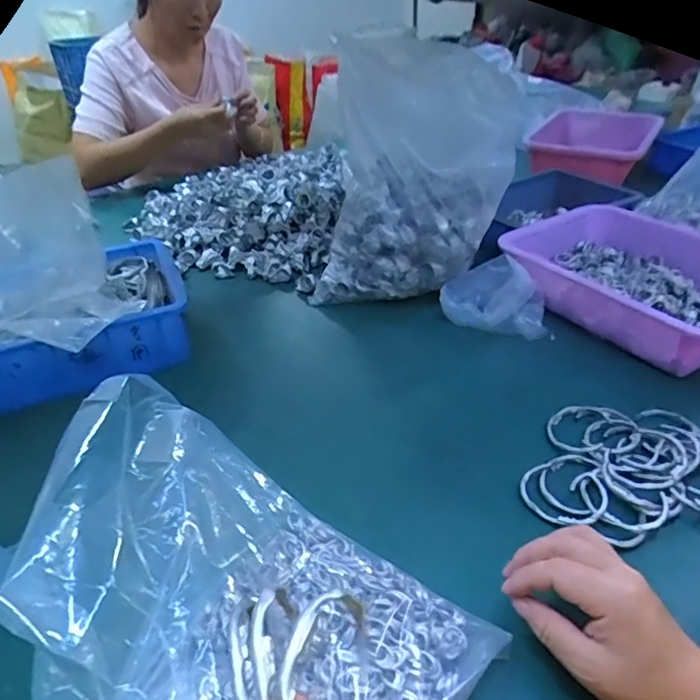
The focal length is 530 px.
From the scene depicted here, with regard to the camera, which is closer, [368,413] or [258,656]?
[258,656]

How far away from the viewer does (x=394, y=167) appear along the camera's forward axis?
64.7cm

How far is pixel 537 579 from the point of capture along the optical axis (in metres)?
0.34

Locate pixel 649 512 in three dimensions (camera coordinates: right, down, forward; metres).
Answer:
(0.240, 0.130, 0.428)

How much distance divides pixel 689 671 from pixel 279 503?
292 millimetres

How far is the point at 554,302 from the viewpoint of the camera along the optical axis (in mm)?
645

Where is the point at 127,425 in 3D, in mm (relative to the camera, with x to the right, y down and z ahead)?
(-165, 56, 395)

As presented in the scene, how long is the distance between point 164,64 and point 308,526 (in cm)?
116.8

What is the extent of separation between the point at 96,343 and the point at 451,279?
1.413ft

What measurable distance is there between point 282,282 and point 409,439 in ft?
1.23

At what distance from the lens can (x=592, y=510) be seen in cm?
43.9

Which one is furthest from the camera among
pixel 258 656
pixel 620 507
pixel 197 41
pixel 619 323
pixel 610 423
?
pixel 197 41

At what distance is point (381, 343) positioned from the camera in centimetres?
66.9

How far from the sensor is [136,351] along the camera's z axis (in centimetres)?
61.5

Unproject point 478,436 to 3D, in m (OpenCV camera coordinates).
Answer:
(0.132, 0.089, 0.550)

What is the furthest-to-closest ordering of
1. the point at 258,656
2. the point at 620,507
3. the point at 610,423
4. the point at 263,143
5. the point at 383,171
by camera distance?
1. the point at 263,143
2. the point at 383,171
3. the point at 610,423
4. the point at 620,507
5. the point at 258,656

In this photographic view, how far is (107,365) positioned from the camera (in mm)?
611

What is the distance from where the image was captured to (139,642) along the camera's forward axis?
307 millimetres

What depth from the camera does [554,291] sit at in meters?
0.64

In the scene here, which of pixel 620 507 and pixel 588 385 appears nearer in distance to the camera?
pixel 620 507

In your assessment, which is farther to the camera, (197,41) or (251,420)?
(197,41)

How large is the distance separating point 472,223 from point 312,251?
287 mm

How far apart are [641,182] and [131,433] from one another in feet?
2.53
